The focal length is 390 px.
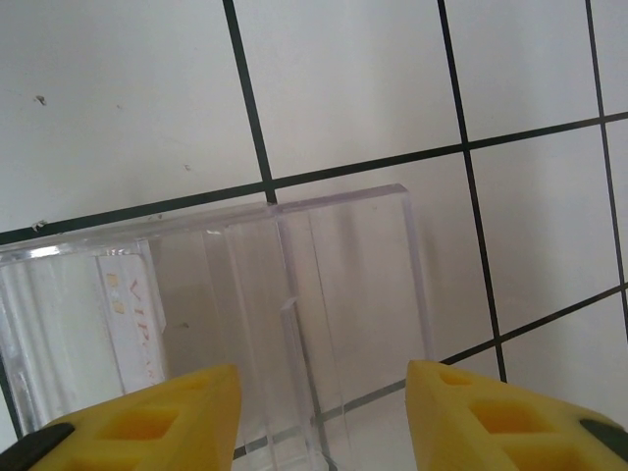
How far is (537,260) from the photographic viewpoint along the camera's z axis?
0.21 meters

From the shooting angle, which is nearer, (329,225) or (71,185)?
(71,185)

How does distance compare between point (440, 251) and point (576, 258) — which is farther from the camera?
point (576, 258)

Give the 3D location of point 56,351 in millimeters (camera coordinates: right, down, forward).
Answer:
(-87, 38, 129)

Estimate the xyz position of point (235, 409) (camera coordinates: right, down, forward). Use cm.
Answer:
(-1.8, 3.9, 8.9)

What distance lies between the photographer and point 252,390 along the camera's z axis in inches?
6.01

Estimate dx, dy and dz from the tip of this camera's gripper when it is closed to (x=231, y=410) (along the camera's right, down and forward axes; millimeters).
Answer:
(-20, 4, -7)

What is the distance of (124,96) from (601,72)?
0.25 meters

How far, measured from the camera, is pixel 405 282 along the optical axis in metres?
0.18

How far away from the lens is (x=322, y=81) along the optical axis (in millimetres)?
160

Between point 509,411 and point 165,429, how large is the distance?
0.208 ft

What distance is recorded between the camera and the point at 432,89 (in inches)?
7.05

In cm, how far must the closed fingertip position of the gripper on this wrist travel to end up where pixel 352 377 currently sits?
8.1

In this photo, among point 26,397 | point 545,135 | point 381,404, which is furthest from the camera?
point 545,135

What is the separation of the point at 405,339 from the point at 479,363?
0.05m

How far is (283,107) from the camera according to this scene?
154 mm

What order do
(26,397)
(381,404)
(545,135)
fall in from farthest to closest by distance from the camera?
(545,135) > (381,404) > (26,397)

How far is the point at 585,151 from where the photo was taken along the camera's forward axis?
0.710 ft

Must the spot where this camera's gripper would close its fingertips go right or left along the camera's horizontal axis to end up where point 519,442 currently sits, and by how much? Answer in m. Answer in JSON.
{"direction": "right", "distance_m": 0.028}

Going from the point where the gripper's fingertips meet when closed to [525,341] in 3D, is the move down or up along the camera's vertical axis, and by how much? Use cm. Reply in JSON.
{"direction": "down", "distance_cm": 2.0}

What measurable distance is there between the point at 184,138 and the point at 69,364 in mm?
88

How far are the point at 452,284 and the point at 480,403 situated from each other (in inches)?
4.86

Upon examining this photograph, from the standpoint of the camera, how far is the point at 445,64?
181mm

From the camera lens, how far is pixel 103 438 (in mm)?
61

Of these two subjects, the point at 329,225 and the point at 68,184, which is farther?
the point at 329,225

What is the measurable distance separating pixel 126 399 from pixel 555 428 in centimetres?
7.4

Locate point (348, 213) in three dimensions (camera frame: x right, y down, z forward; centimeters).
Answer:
(1.5, -1.1, 16.6)
